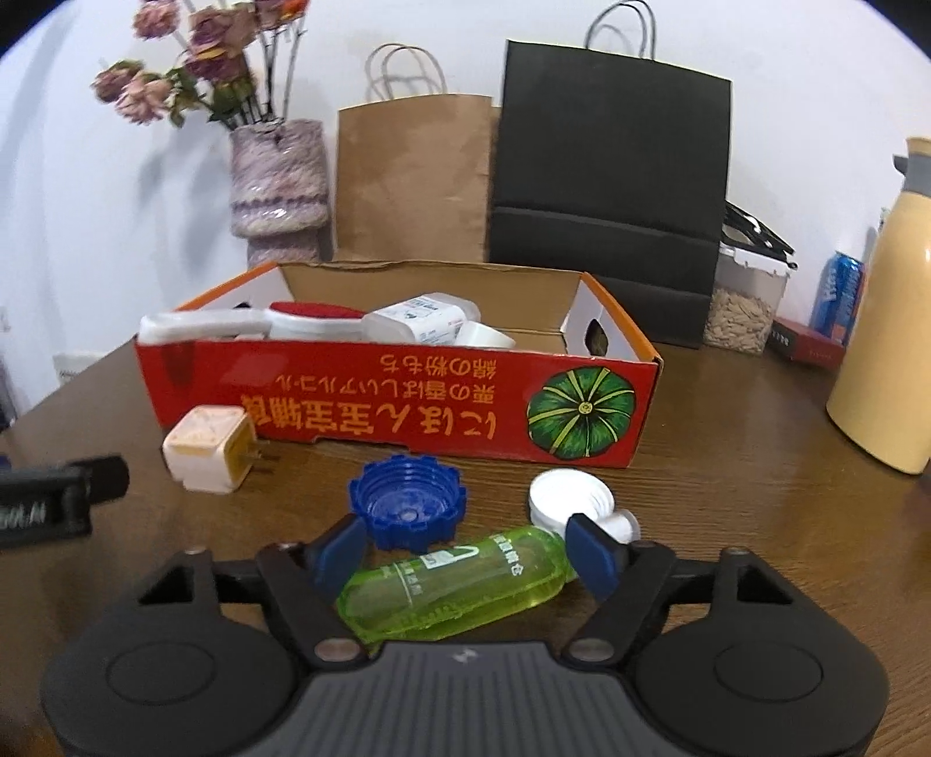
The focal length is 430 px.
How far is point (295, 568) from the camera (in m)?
0.080
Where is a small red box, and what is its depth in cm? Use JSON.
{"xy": [570, 395], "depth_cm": 22.2}
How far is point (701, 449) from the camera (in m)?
0.270
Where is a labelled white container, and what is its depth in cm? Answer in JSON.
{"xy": [428, 319], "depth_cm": 33.0}
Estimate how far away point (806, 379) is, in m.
0.400
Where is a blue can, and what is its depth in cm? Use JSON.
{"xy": [829, 319], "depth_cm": 45.9}
